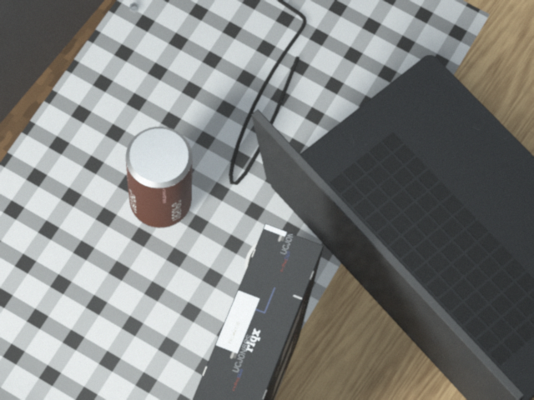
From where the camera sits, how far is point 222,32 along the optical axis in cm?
164.2

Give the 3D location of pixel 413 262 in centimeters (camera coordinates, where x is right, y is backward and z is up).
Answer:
(15.3, -154.1, -6.5)

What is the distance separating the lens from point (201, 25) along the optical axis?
164.4 cm

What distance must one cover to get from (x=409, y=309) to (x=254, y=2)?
1.445ft

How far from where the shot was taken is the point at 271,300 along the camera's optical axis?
4.041ft

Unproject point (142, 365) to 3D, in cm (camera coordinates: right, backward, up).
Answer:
(-12.7, -149.7, -16.9)

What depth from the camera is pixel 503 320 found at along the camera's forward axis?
1.524 metres

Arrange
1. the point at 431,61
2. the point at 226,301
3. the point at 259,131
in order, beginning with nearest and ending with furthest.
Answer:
the point at 259,131, the point at 226,301, the point at 431,61

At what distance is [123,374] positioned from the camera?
1.493 meters

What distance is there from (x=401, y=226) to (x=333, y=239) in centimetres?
10.5

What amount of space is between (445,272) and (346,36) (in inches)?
11.74

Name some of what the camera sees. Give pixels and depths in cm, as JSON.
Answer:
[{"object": "laptop", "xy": [430, 219], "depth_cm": 155.9}]

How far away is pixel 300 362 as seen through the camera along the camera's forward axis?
1.508 meters

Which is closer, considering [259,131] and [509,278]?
[259,131]

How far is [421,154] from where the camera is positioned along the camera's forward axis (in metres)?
1.588

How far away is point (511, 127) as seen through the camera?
161.9cm

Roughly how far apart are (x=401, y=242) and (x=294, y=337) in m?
0.233
